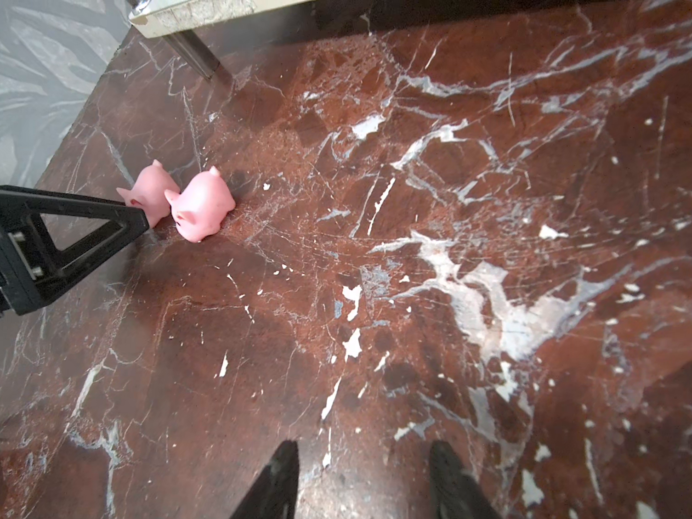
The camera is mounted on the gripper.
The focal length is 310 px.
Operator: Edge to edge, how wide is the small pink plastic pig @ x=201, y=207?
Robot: About 3.9 cm
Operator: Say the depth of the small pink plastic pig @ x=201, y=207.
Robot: About 20.6 cm
